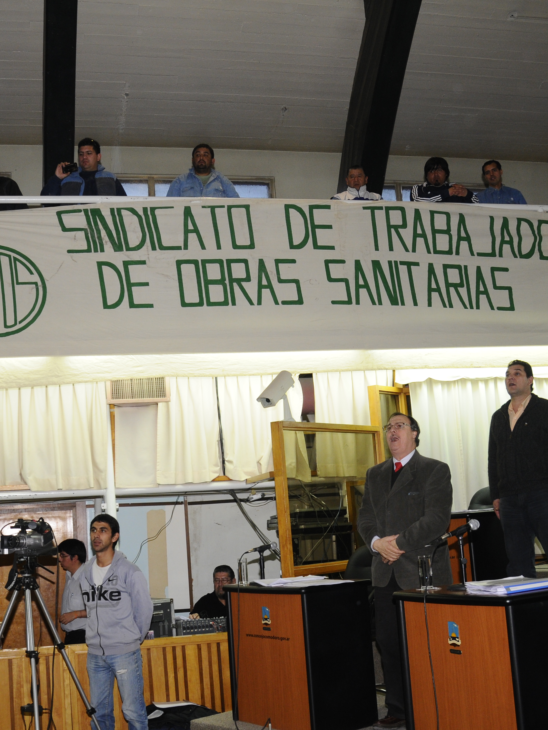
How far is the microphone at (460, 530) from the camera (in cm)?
355.0
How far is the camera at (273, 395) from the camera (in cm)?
560.0
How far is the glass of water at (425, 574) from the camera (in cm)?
371.5
